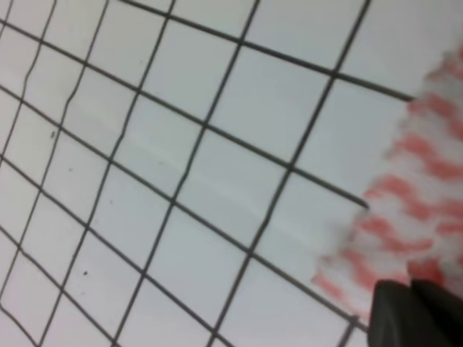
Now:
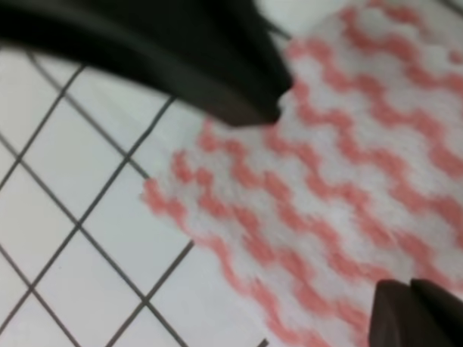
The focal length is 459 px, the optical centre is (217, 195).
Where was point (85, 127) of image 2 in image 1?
[198, 226]
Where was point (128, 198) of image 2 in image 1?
[257, 293]
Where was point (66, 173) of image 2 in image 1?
[188, 277]
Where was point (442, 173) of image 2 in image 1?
out of view
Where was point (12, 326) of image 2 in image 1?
out of view
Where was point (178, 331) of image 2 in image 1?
out of view
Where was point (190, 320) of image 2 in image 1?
out of view
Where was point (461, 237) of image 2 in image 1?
out of view
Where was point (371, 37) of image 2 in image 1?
out of view
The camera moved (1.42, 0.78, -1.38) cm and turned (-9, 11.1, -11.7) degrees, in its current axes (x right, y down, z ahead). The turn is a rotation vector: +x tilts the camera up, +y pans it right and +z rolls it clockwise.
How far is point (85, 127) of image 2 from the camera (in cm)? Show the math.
Match in image 1: (198, 226)
Lens distortion: small
With the camera's turn undone = (198, 226) rotated by (9, -11.1, 11.7) degrees = (109, 140)
Disparity in x = 109 - 85 = 24 px
Pixels from centre = 109 - 217 = -108 px
Depth = (focal length * move right - pixels from centre * move ahead) / disparity = (459 * 1.42 - (-108) * (-1.38)) / 24 = (651.78 - 149.04) / 24 = 502.74 / 24 = 20.9 cm
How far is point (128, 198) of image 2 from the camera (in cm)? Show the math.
Match in image 1: (257, 293)
Lens distortion: small
With the camera's turn undone = (257, 293) rotated by (9, -11.1, 11.7) degrees = (155, 217)
Disparity in x = 155 - 128 = 27 px
Pixels from centre = 155 - 217 = -62 px
Depth = (focal length * move right - pixels from centre * move ahead) / disparity = (459 * 1.42 - (-62) * (-1.38)) / 27 = (651.78 - 85.56) / 27 = 566.22 / 27 = 21.0 cm
